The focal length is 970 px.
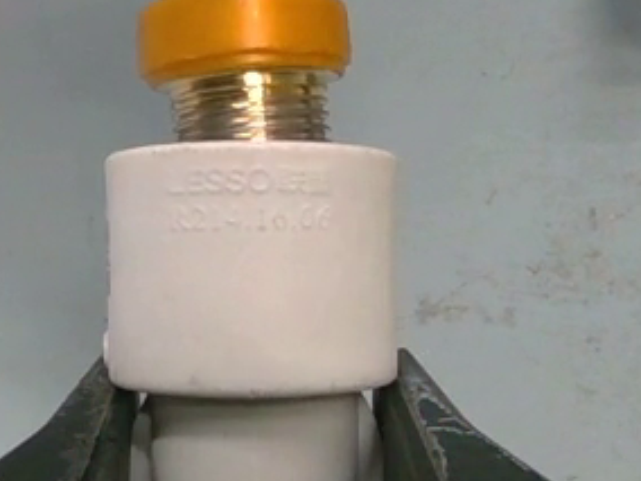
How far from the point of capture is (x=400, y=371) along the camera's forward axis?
131 mm

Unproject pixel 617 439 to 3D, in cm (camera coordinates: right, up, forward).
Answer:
(10.7, -7.2, 35.6)

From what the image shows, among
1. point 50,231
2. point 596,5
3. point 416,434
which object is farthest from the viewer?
point 50,231

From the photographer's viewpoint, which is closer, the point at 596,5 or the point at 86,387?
the point at 86,387

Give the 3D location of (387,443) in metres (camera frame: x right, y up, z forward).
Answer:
(0.008, -0.025, 0.120)

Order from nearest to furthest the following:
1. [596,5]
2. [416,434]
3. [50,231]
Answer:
[416,434] < [596,5] < [50,231]

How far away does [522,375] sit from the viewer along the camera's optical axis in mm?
385

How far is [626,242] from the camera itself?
36.7 cm

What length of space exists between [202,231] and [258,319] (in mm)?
12

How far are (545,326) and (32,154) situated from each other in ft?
1.35

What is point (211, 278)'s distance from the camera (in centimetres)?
11.1

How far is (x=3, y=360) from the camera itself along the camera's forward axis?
641 mm

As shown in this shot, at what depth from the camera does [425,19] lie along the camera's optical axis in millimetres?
449

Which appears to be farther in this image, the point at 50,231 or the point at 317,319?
the point at 50,231

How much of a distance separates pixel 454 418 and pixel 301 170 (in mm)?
34

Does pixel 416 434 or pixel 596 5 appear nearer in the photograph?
pixel 416 434

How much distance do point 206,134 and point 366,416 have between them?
0.04 meters

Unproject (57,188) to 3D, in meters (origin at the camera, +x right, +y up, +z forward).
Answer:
(-0.174, 0.034, 0.633)

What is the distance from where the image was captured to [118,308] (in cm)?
11.9

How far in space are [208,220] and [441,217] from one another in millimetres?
320

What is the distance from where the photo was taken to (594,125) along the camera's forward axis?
38.4 cm

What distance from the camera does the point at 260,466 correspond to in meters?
0.11

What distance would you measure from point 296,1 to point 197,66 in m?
0.01
